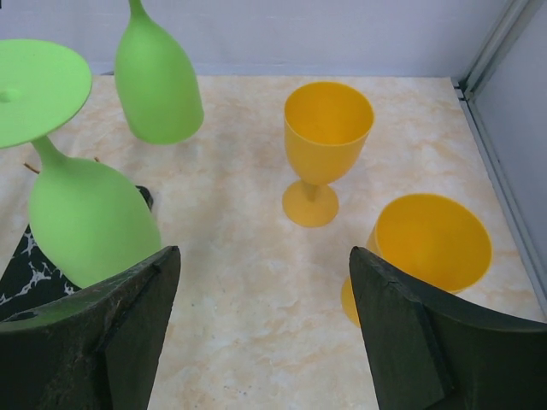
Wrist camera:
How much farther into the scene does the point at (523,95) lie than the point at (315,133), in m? Around 0.119 m, I think.
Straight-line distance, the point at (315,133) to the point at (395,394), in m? roughly 0.306 m
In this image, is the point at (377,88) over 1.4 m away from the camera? no
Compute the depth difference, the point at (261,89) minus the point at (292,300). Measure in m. It's 0.178 m farther away.
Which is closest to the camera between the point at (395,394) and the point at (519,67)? I'd say the point at (395,394).
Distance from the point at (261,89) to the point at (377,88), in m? Looks like 0.198 m.
